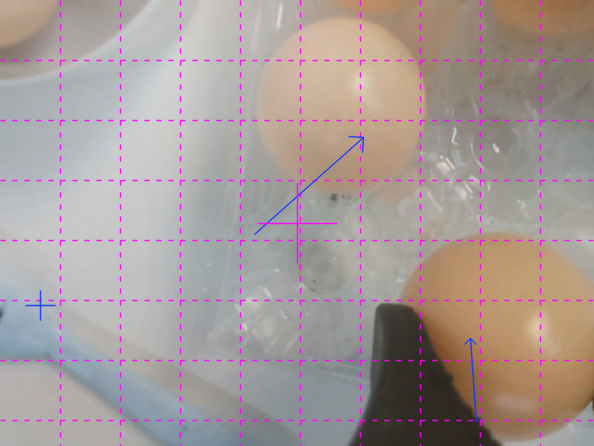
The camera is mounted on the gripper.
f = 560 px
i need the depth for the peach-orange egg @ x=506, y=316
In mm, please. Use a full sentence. The photo places the peach-orange egg @ x=506, y=316 at a depth of 117 mm.
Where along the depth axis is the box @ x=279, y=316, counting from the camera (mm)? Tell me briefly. The box @ x=279, y=316 lies at roughly 203 mm from the camera.
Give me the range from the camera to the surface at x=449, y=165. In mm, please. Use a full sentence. The z-distance from the camera to the surface at x=449, y=165 is 180 mm.
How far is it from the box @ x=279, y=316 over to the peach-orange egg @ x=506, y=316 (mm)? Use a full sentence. The real-world distance between the box @ x=279, y=316 and the peach-orange egg @ x=506, y=316 is approximately 100 mm.
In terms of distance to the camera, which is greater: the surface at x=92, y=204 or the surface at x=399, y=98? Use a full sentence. For the surface at x=92, y=204 versus the surface at x=399, y=98, the deeper object is the surface at x=92, y=204.
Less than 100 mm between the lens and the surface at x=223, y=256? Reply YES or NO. NO
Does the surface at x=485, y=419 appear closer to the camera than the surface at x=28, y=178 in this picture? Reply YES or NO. YES
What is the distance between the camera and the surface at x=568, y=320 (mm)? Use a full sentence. The surface at x=568, y=320 lies at roughly 116 mm from the camera.
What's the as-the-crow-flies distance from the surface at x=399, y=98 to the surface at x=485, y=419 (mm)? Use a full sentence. From the surface at x=399, y=98 to the surface at x=485, y=419 it is 76 mm.
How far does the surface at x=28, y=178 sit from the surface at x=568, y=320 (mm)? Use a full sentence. The vector from the surface at x=568, y=320 to the surface at x=28, y=178 has a length of 192 mm.
